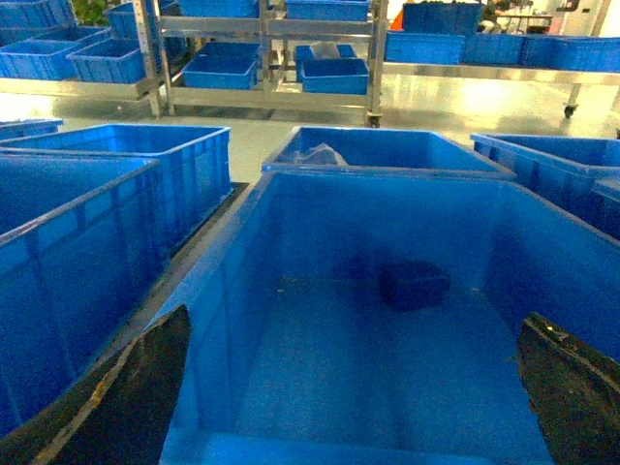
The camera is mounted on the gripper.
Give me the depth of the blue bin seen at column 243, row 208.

About 14.3 inches.

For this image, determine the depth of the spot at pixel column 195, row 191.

About 29.2 inches.

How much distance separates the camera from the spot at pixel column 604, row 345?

About 12.4 inches.

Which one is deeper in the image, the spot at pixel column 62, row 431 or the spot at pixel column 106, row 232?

The spot at pixel column 106, row 232.

